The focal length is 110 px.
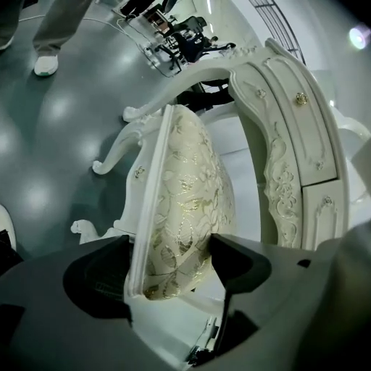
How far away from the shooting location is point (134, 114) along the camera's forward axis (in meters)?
0.479

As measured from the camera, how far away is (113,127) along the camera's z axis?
0.483m

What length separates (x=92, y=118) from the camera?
1.254 feet

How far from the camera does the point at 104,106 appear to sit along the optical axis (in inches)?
17.21

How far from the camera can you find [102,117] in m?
0.428

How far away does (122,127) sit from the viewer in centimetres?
52.2

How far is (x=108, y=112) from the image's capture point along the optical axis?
18.09 inches

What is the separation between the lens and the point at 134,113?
1.571 feet

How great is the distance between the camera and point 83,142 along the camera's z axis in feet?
1.151
